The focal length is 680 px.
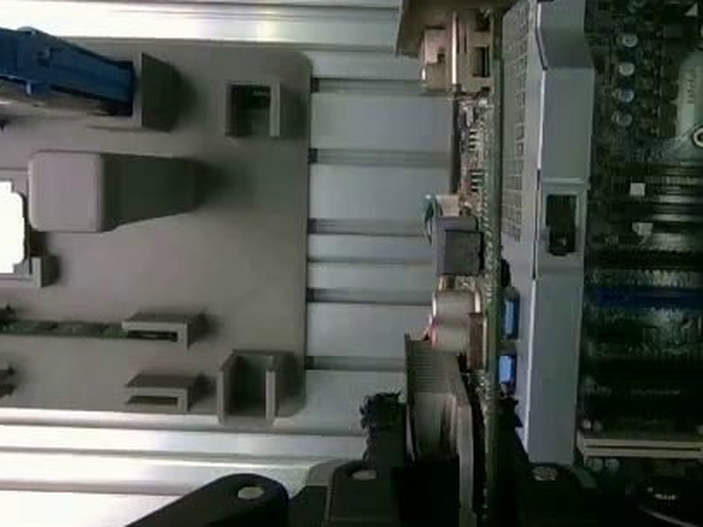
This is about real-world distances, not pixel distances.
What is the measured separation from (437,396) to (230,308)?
0.28 m

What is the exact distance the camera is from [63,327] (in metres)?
0.39

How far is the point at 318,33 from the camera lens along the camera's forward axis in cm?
37.4

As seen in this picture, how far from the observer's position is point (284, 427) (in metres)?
0.41

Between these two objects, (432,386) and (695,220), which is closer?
(432,386)

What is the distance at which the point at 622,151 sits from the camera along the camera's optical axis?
354 mm

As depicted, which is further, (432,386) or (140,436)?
(140,436)

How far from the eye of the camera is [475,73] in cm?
11.7

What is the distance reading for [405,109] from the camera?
376 mm

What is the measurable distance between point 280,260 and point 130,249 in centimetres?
8.5

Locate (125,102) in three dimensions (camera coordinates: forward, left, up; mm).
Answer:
(342, 112, 80)

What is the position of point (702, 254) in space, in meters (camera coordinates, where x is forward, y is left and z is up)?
(0.356, -0.191, 0.004)

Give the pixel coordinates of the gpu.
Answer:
(472,209)

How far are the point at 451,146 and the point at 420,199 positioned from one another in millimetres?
36

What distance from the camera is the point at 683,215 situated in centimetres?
35.4

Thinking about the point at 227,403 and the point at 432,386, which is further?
the point at 227,403

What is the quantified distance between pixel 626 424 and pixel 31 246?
34.9cm

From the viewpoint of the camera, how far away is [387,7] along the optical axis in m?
0.37
